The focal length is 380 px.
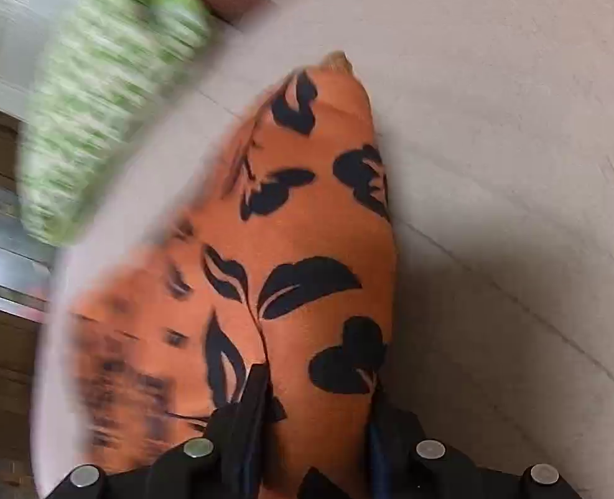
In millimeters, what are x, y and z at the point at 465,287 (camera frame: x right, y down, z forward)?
(65, 15, 147)

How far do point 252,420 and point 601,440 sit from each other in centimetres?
11.5

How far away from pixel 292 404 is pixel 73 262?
75.3 centimetres

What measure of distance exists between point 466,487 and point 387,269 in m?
0.078

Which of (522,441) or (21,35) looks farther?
(21,35)

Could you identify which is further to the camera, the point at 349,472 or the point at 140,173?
the point at 140,173

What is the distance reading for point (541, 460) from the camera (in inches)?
3.95

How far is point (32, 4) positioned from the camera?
0.624m

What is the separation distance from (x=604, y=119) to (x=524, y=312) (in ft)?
0.323

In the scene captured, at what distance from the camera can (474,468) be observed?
0.214ft

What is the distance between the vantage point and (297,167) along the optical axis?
0.152 m

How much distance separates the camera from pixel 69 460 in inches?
15.89

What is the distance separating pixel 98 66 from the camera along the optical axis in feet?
1.448

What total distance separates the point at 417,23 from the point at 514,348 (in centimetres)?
23.0

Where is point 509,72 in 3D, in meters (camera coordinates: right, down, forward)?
(0.109, -0.097, 0.170)

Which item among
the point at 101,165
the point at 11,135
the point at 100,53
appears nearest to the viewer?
the point at 100,53

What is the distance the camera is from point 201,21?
0.440 m

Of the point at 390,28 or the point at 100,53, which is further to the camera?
the point at 100,53

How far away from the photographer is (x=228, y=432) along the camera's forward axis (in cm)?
8.3

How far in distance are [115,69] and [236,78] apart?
0.617 ft

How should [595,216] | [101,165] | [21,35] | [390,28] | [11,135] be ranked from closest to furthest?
[595,216] → [390,28] → [101,165] → [21,35] → [11,135]

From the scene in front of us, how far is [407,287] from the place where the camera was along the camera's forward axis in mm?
167

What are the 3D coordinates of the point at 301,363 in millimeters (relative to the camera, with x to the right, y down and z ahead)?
(-2, 31, 102)
